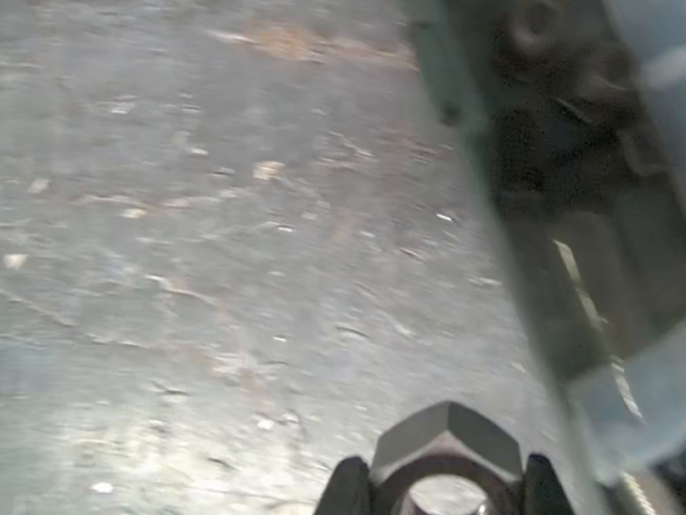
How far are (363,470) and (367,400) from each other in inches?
4.55

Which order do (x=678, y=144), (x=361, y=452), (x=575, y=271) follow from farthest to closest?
(x=361, y=452), (x=575, y=271), (x=678, y=144)

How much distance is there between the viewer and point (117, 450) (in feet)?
0.711

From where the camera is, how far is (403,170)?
0.619 ft

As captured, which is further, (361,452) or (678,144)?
(361,452)

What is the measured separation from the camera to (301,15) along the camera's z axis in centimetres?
18.9

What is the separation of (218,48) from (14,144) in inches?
2.94

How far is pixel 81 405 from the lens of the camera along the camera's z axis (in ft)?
0.713

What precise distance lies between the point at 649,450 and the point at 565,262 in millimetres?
67

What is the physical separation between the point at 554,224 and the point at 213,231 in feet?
0.373

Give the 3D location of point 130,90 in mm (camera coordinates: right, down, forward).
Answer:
(-69, -54, 203)

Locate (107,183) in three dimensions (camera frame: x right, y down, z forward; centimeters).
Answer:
(-7.6, -2.5, 20.8)

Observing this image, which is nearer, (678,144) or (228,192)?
(678,144)

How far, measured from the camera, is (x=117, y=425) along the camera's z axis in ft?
0.708

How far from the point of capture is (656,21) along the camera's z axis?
13.8 centimetres

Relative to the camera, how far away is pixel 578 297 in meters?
0.182

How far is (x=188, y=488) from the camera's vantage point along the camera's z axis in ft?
0.702

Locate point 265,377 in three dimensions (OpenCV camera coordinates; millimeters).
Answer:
(-23, 36, 205)

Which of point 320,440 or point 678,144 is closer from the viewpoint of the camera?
point 678,144

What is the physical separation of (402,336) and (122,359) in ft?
0.307

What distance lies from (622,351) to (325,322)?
99 millimetres

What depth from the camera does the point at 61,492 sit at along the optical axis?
0.728 feet

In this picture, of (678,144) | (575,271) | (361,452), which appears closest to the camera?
(678,144)
